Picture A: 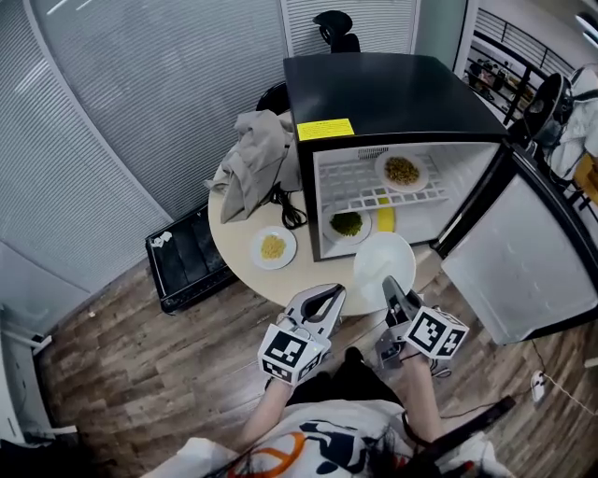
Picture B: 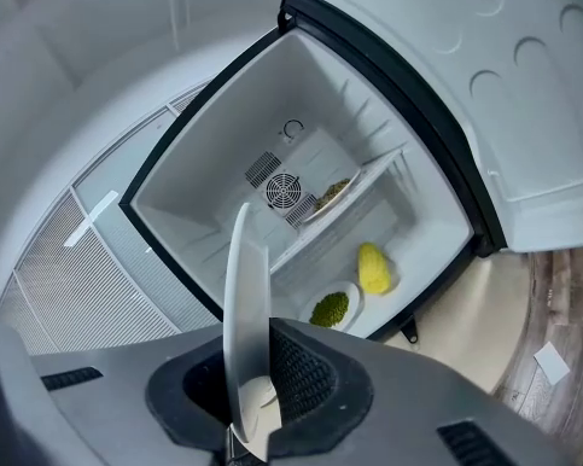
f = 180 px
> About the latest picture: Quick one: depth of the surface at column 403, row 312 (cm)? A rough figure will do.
Around 26cm
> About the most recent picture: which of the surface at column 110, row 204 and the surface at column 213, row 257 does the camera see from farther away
The surface at column 110, row 204
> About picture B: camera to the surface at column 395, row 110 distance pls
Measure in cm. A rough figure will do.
Around 20cm
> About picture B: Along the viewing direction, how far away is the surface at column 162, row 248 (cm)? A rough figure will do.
Around 24cm
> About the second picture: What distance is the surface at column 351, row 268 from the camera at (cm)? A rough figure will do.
Around 44cm
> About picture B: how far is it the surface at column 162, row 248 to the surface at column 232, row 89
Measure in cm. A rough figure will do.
Around 26cm
